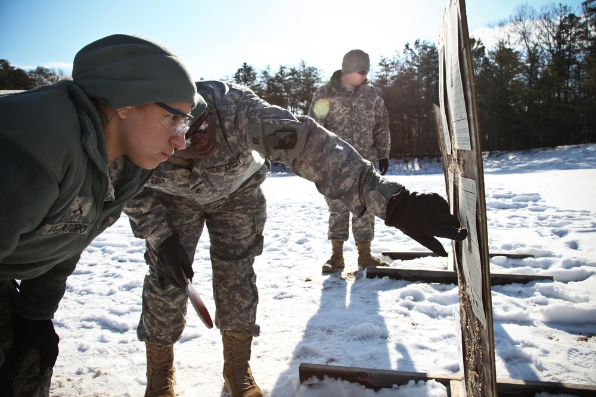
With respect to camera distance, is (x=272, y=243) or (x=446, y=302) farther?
(x=272, y=243)

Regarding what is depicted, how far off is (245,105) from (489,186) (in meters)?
7.64

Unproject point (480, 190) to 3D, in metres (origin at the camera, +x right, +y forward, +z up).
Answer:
(0.47, 1.00, 0.02)

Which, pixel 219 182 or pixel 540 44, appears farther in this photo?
pixel 540 44

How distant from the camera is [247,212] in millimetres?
2217

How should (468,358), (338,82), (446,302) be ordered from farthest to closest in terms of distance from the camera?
(338,82) → (446,302) → (468,358)

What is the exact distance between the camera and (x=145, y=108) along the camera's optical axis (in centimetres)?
126

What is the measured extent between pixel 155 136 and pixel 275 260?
303 cm

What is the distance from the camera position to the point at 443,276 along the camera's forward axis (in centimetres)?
327

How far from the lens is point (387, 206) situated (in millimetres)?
1375

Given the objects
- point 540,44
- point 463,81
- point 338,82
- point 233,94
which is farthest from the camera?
point 540,44

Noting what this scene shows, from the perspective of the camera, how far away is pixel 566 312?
8.07 ft

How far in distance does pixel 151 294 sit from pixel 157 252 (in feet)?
0.86

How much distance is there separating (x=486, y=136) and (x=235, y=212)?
2568 centimetres

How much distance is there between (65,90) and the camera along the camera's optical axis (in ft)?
3.63

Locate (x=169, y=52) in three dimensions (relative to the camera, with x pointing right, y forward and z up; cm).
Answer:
(-44, 131, 50)

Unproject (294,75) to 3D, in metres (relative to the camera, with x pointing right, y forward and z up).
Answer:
(-0.22, 26.16, 8.37)

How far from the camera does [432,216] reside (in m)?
1.27

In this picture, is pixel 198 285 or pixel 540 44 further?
pixel 540 44

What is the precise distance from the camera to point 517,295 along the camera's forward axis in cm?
287

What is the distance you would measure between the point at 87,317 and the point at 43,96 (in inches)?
98.8

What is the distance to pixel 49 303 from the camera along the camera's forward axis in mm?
1502

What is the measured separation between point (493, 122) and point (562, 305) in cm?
2339
